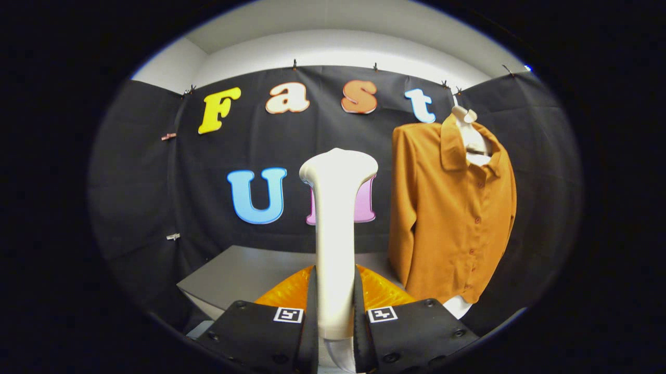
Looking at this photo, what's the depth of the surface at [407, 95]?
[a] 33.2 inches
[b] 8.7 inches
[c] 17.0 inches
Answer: [a] 33.2 inches
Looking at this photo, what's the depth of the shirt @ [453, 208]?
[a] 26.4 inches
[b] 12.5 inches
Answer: [b] 12.5 inches
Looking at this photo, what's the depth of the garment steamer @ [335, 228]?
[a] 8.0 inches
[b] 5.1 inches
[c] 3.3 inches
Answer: [b] 5.1 inches
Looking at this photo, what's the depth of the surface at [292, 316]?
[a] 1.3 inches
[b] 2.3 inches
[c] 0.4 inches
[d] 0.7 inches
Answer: [b] 2.3 inches
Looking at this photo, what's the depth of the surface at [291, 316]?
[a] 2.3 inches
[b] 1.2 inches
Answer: [a] 2.3 inches
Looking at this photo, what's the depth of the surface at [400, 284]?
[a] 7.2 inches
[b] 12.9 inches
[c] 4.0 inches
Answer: [b] 12.9 inches
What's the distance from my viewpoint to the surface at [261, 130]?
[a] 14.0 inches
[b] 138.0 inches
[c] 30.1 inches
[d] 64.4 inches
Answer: [c] 30.1 inches
